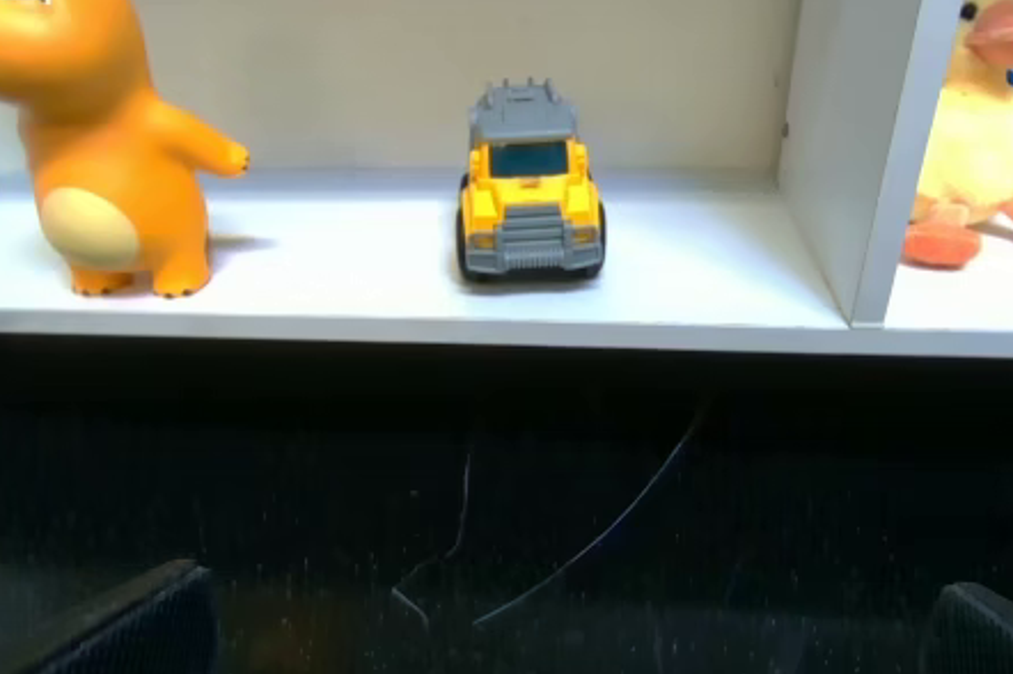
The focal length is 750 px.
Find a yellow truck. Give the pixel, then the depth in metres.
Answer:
[532, 184], 0.301 m
